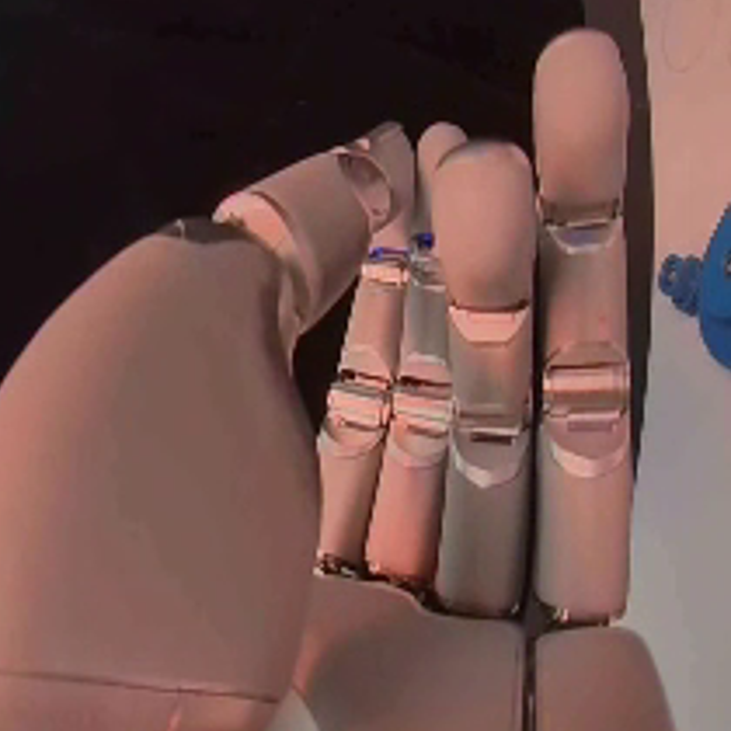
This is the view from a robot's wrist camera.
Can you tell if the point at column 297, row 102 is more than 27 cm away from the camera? yes
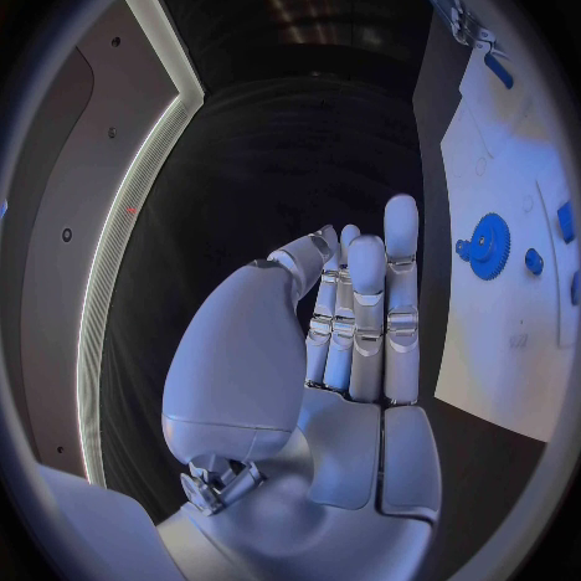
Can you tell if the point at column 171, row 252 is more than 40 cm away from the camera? yes
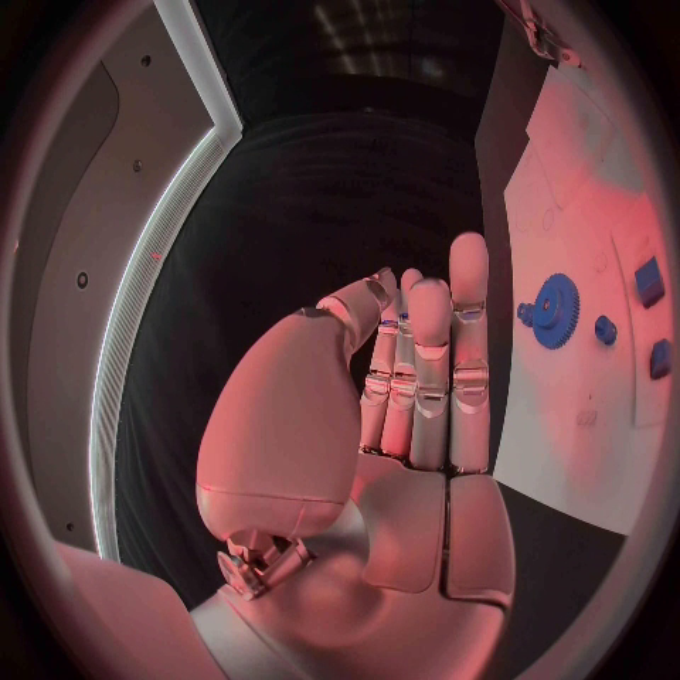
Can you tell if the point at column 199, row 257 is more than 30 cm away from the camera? yes
